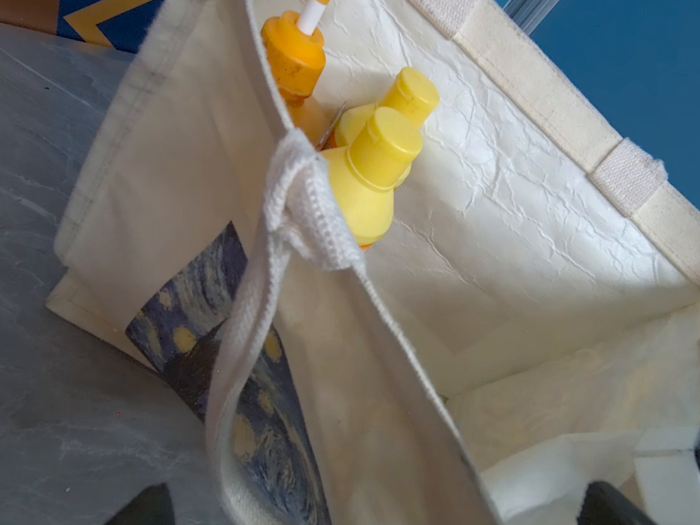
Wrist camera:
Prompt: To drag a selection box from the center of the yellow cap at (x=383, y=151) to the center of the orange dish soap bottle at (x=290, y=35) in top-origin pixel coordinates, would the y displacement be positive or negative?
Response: negative

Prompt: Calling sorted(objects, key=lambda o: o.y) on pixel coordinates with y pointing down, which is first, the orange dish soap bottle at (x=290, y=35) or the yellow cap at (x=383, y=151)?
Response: the orange dish soap bottle

